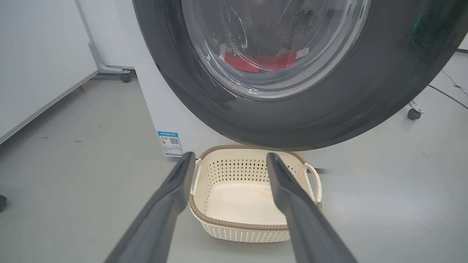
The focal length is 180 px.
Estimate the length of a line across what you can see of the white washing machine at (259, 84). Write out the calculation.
Actual size: about 52.2 cm
Opposite edges: (140, 84), (427, 84)
Apparent size = 427 - 140 = 287 px
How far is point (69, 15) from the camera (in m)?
0.768
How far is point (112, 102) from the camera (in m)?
0.900
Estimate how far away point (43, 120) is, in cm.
78.1
